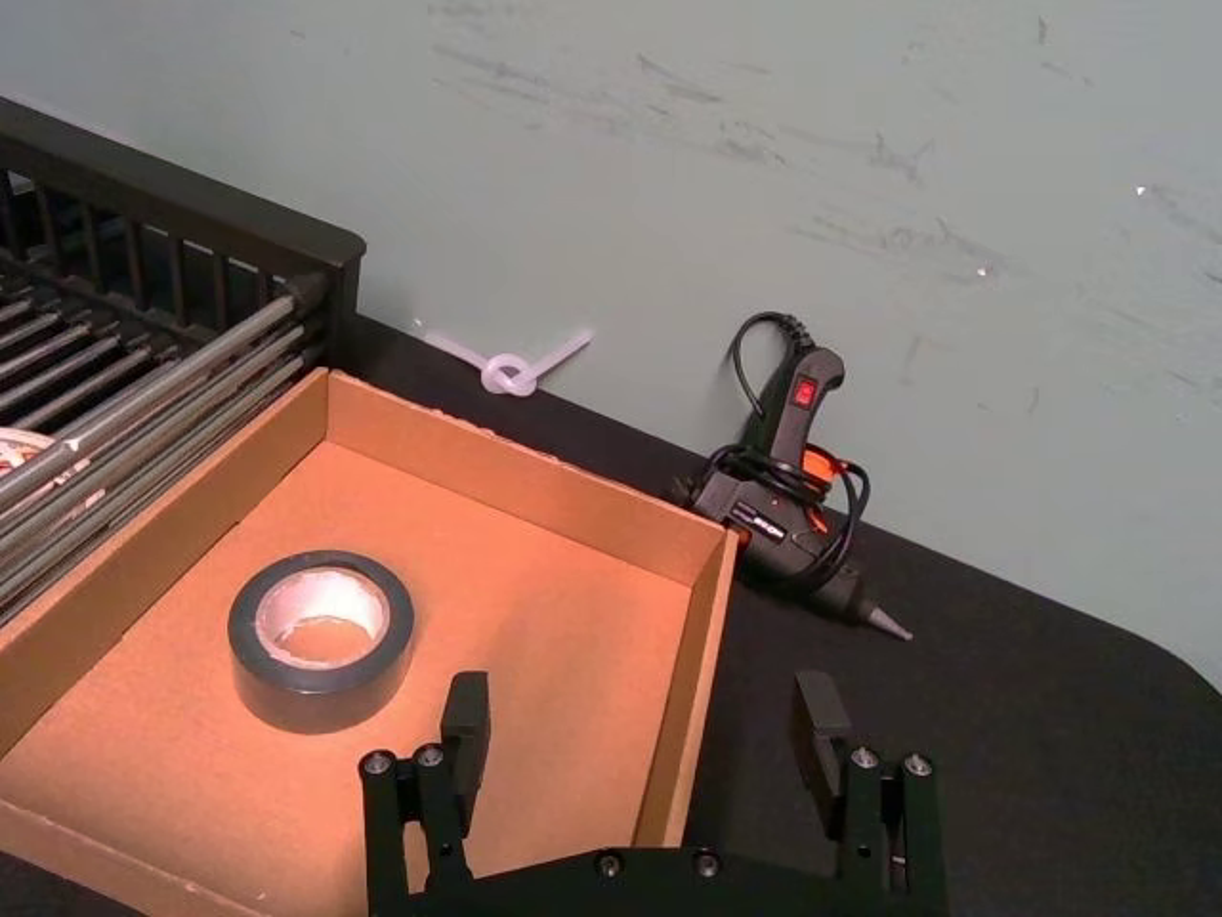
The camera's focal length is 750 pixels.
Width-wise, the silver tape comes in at 5.5 centimeters.
